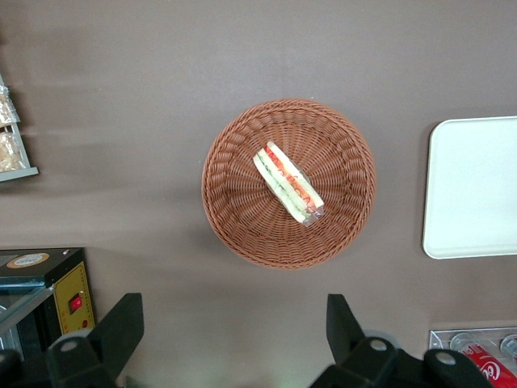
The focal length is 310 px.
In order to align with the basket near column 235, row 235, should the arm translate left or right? Left
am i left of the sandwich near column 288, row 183 Yes
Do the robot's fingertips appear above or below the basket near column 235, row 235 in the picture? Below
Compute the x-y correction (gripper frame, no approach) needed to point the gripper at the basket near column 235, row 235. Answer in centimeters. 3.1 cm to the left, then 8.1 cm down
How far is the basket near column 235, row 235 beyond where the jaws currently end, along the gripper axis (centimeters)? 39.3 cm
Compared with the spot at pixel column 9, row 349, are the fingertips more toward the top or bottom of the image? Top
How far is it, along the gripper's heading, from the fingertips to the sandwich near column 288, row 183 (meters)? 0.330 m
